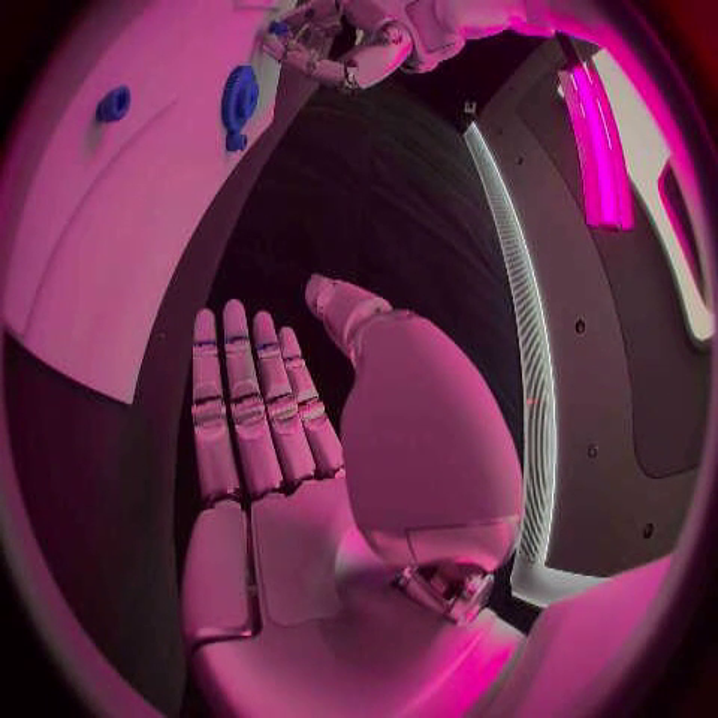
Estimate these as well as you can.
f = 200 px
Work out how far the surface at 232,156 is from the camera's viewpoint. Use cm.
16.6cm
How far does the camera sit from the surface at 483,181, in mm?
1767mm
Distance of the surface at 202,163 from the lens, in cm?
11.8cm
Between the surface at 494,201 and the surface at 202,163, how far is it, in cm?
266.2cm
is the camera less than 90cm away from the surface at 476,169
No
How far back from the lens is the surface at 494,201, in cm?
169.5cm
